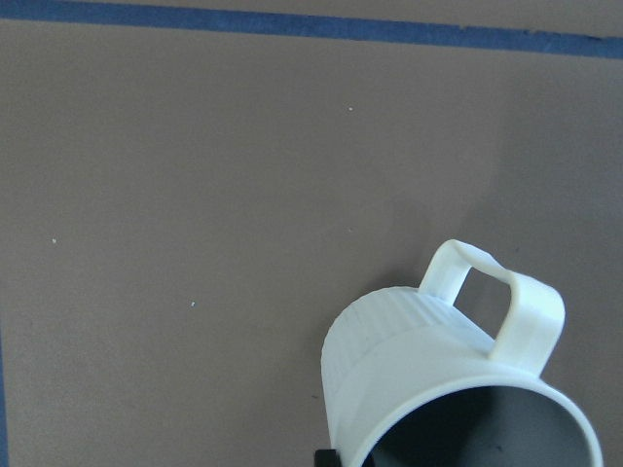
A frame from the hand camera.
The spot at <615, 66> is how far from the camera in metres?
It's 0.216 meters away.

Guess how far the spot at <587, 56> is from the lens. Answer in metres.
That's 0.215 meters.

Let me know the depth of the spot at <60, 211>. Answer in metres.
I'd estimate 0.232 meters.

